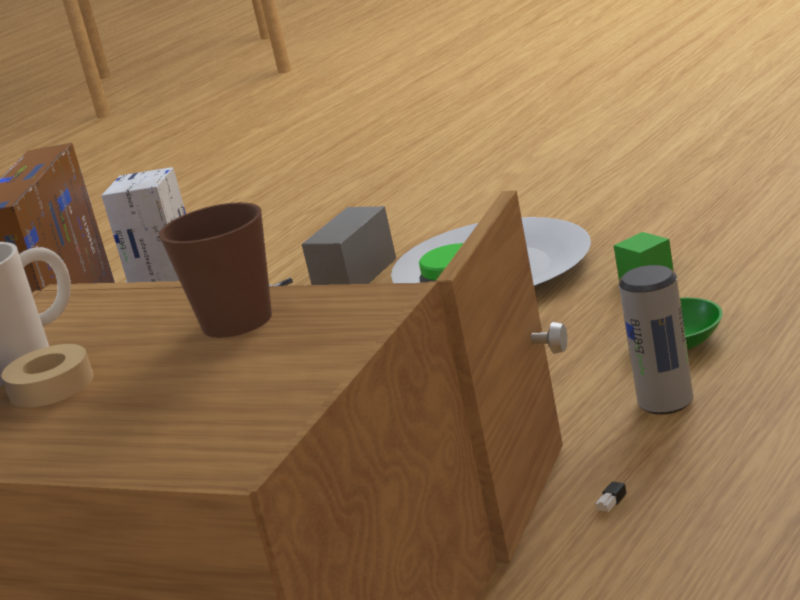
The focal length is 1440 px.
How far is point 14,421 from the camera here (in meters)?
1.006

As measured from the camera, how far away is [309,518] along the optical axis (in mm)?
901

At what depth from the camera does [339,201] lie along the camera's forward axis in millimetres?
2126

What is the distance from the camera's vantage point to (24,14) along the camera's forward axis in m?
4.373

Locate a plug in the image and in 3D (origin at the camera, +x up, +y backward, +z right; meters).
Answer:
(611, 496), at (-0.167, -1.226, 0.180)

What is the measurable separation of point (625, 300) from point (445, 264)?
257 millimetres

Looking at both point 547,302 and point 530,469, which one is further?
point 547,302

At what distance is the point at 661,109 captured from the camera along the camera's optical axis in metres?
2.218

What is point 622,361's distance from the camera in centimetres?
147.1

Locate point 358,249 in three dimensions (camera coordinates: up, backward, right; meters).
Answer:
(0.062, -1.780, -0.051)

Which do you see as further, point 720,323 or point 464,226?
point 464,226

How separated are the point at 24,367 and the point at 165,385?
115 millimetres

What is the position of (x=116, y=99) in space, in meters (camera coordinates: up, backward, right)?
(0.425, -3.050, -0.600)

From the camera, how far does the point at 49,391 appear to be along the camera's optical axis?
3.339 ft

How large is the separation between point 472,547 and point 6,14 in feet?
12.159

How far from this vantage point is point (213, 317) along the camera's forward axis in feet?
3.477

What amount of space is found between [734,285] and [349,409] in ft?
2.471

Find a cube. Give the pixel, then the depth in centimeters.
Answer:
(642, 252), 160.6 centimeters
